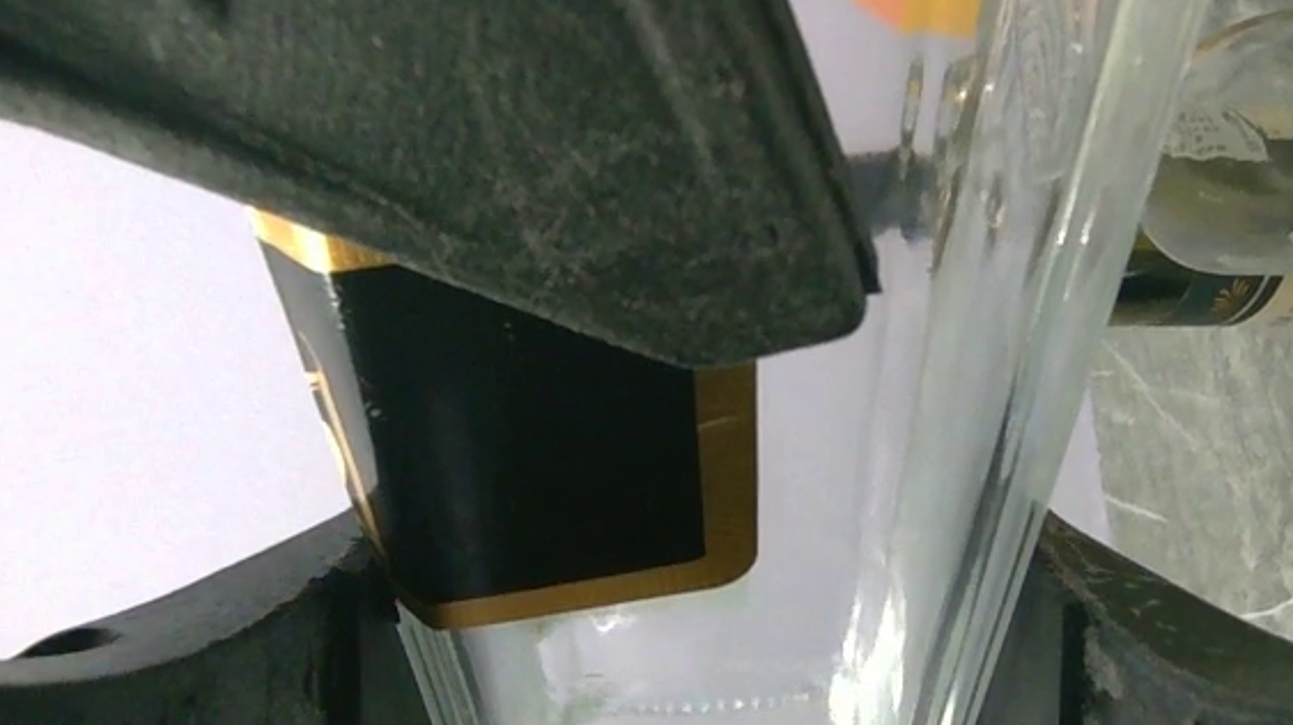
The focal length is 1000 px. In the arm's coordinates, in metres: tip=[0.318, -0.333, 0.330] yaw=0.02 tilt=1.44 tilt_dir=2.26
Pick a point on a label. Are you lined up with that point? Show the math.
Label: at (1211, 134)
Where the gripper would land if lowered vertically: right of the picture
Error right in the picture ≈ -0.054 m
Error up in the picture ≈ 0.068 m
Picture right, in the arm's axes = (cos(yaw), sin(yaw)) = (cos(0.02), sin(0.02)) = (1.000, 0.020)
Picture up, in the arm's axes = (-sin(yaw), cos(yaw)) = (-0.020, 1.000)
Move = error right × picture right + error up × picture up = -0.054 × (1.000, 0.020) + 0.068 × (-0.020, 1.000) = (-0.055, 0.067) m
Target = tip + move = (0.318, -0.333) + (-0.055, 0.067) = (0.263, -0.266) m
Length of the move = √((-0.055)² + 0.067²) = 0.087 m
Lined up (within 0.02 m)? 0.087 ≥ 0.02, so no
